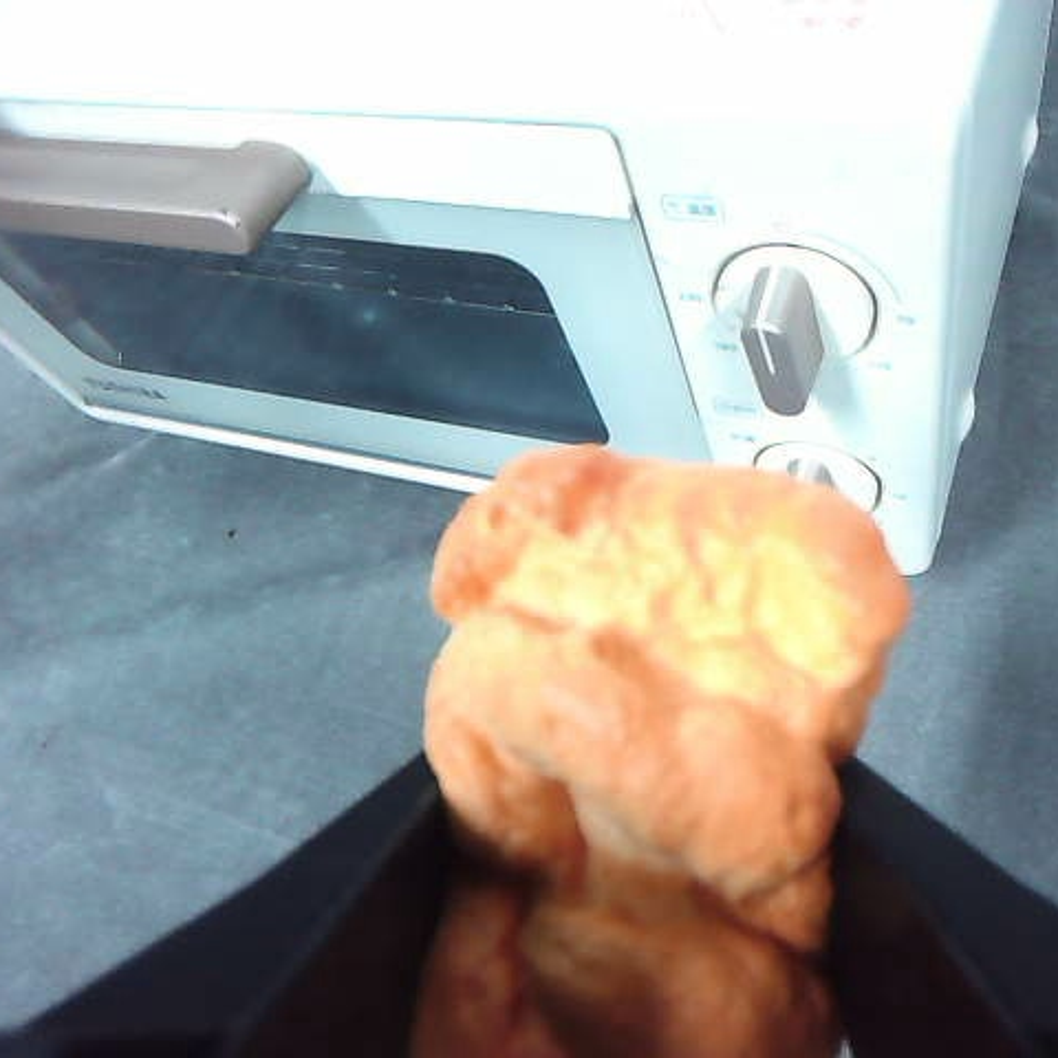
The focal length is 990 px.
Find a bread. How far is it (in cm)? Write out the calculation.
Location: (657, 673)
Edges: (427, 748), (841, 759)
Apparent span = √((841 − 427)² + (759 − 748)²) = 414 px
True span ≈ 4.1 cm
Depth = focal length × true span ÷ apparent span = 990 × 4.1 ÷ 414 = 9.8 cm
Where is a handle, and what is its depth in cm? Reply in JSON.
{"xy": [210, 199], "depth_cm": 22.3}
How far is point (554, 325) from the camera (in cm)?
26.8
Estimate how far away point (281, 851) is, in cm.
35.0
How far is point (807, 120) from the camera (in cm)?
17.8
